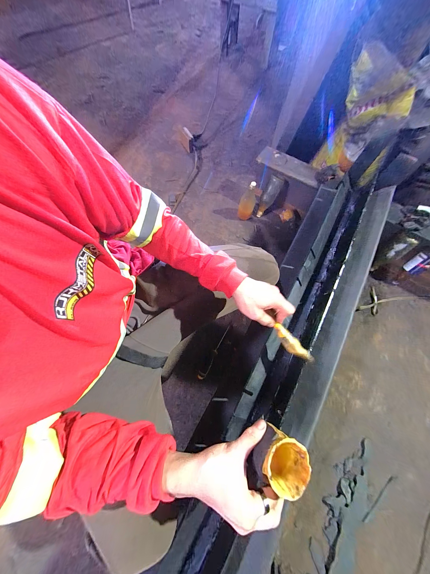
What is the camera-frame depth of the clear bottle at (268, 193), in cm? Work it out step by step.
Edges: (279, 176), (258, 217)
Actual span parallel to the image plane ≈ 20.8 cm
Apparent span = √((279 − 258)² + (217 − 176)²) = 46 px
Focal length ≈ 180 px
Distance from the camera = focal length × actual span / apparent span = 180 × 20.8 / 46 = 81.4 cm
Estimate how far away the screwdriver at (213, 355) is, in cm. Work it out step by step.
Edges: (227, 325), (202, 380)
Actual span parallel to the image plane ≈ 22.8 cm
Apparent span = √((227 − 202)² + (380 − 325)²) = 60 px
Distance from the camera = focal length × actual span / apparent span = 180 × 22.8 / 60 = 68.4 cm
